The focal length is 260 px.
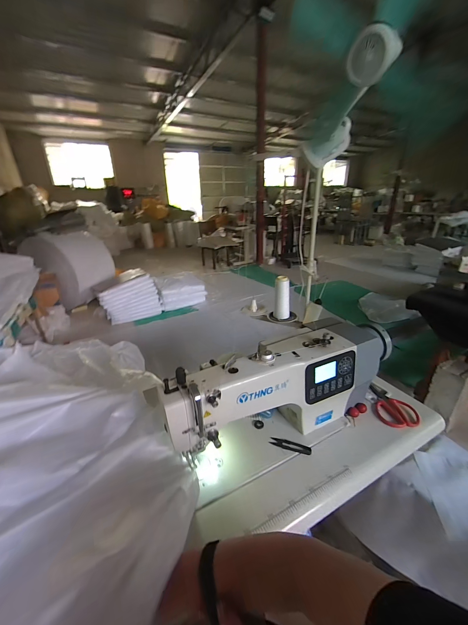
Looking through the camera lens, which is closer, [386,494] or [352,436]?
[352,436]

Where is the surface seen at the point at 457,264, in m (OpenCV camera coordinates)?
(1.291, -0.277, 1.473)

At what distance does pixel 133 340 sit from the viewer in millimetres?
2551

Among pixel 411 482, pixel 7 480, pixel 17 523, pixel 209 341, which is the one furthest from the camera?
pixel 209 341

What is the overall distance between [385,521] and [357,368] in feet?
1.694

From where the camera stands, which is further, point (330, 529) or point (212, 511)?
point (330, 529)

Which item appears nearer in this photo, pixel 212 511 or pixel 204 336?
pixel 212 511

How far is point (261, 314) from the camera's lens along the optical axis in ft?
3.719

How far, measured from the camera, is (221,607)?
31.0cm

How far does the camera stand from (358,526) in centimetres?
90.0

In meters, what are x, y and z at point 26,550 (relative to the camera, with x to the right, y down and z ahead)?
(-0.322, 0.369, 0.397)

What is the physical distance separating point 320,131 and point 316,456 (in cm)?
87.9

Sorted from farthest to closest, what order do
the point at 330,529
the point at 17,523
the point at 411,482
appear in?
the point at 330,529 → the point at 411,482 → the point at 17,523

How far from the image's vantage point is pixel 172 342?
2595 millimetres

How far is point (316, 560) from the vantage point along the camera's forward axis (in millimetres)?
310

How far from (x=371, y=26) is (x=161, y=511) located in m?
0.899

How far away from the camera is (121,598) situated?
31.8 cm

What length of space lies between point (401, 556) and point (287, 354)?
0.790 metres

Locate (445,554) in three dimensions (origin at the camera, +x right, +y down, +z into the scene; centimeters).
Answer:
(55.6, 63.2, 66.9)

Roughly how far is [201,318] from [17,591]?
255.6cm

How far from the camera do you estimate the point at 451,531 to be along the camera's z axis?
0.650 m

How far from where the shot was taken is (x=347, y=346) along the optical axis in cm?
62.0

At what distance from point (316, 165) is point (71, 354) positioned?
1.438m
